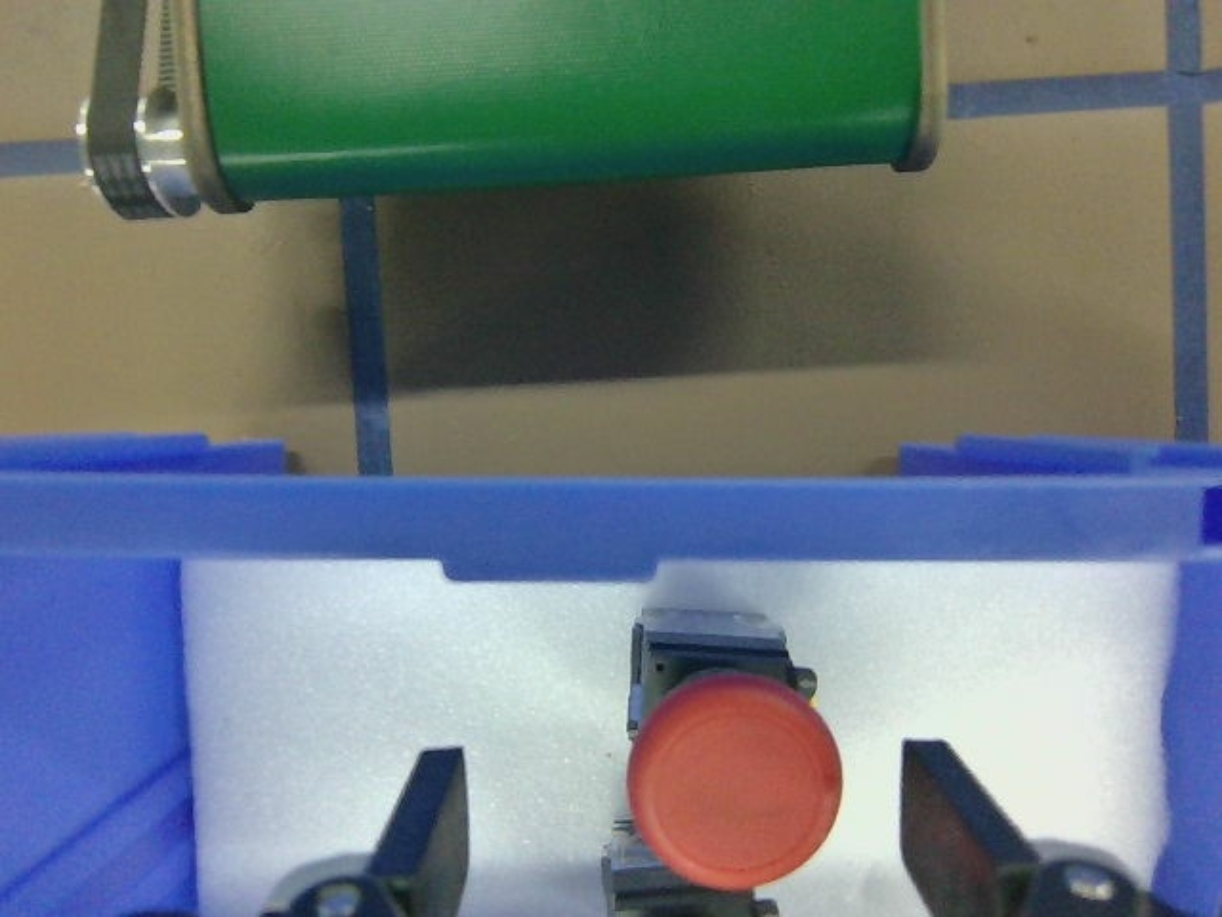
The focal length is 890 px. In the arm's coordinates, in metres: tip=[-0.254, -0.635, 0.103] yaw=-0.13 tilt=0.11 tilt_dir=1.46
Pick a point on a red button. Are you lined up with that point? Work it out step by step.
Red button: at (736, 778)
Where the gripper would land: (674, 749)
Offset right in the picture ≈ 0.012 m
Offset up in the picture ≈ -0.006 m
Picture right, in the arm's axes = (cos(yaw), sin(yaw)) = (cos(-0.13), sin(-0.13)) = (0.992, -0.130)
Picture up, in the arm's axes = (-sin(yaw), cos(yaw)) = (0.130, 0.992)
Move = offset right · picture right + offset up · picture up = 0.012 · (0.992, -0.130) + (-0.006) · (0.130, 0.992) = (0.011, -0.008) m
Target = tip + move = (-0.254, -0.635) + (0.011, -0.008) = (-0.243, -0.643) m
Length of the move = √(0.011² + (-0.008)²) = 0.014 m
Lined up (within 0.02 m)? 0.014 < 0.02, so yes
